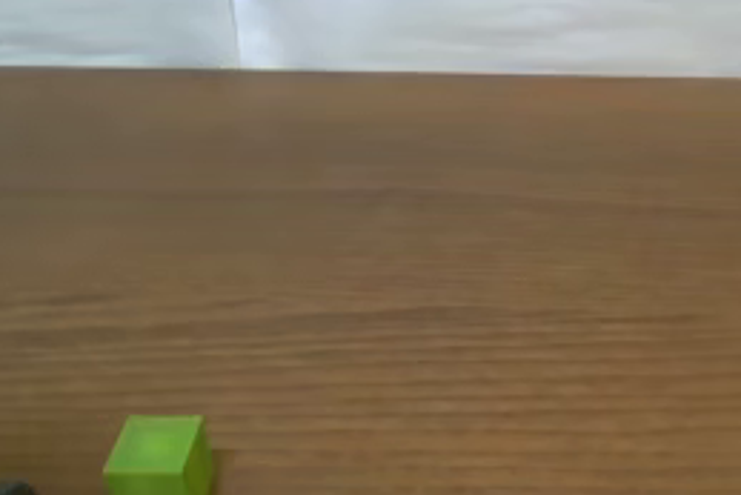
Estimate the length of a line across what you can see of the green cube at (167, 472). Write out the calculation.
Actual size ≈ 3.5 cm
Edge pixels: (104, 472), (213, 472)
Apparent size = 213 - 104 = 109 px
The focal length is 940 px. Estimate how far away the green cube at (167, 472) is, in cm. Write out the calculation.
Distance = focal length * actual size / apparent size = 940 * 3.5 / 109 = 30.2 cm
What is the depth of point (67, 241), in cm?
46.9
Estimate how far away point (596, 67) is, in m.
0.633
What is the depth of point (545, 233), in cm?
47.3
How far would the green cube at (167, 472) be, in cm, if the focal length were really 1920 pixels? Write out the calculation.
Distance = focal length * actual size / apparent size = 1920 * 3.5 / 109 = 61.7 cm
